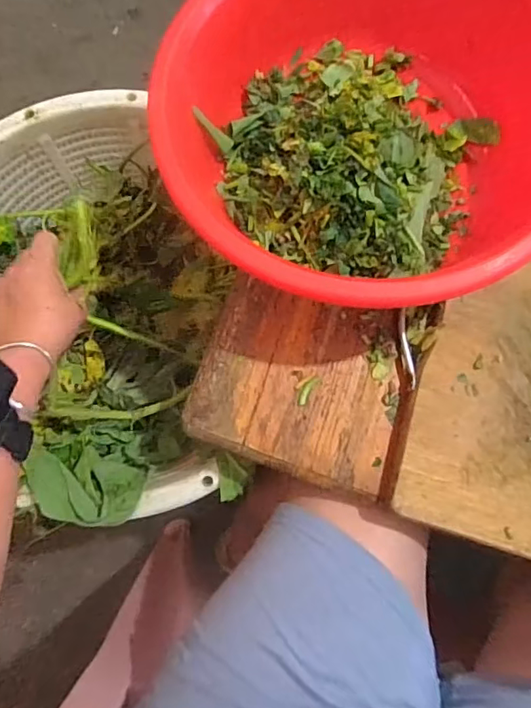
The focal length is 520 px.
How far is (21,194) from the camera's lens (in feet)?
1.851

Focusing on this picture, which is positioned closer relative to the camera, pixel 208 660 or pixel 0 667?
pixel 208 660

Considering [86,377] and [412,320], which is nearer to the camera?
[412,320]

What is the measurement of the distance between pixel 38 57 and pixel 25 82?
0.063 meters

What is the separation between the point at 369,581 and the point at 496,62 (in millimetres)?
416

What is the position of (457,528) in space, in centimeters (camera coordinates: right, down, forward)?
(13.5, 12.1, 39.4)

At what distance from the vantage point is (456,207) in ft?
1.392

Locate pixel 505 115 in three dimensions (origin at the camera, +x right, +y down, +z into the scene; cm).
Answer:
(19.7, -19.7, 41.3)

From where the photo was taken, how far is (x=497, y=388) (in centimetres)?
40.9

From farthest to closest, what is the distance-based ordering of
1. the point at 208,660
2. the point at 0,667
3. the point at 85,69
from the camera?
the point at 85,69 → the point at 0,667 → the point at 208,660

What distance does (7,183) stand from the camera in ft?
1.755

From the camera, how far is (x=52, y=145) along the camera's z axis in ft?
1.736

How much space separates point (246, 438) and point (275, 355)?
6.8 centimetres

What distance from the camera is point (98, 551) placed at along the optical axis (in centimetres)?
92.6

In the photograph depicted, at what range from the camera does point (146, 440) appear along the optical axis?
52.7 cm

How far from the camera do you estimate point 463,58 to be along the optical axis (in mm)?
425

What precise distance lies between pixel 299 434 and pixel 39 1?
3.689 ft

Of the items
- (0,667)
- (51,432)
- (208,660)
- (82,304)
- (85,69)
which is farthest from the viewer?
(85,69)

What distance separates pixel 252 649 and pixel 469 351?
0.879 feet

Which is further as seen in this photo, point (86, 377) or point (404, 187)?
point (86, 377)

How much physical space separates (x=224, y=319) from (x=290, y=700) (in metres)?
0.267

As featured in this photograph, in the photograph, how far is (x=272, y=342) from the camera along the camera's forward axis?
42.3 cm

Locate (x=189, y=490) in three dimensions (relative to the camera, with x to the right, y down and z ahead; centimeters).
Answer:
(-6.7, 11.7, 47.5)
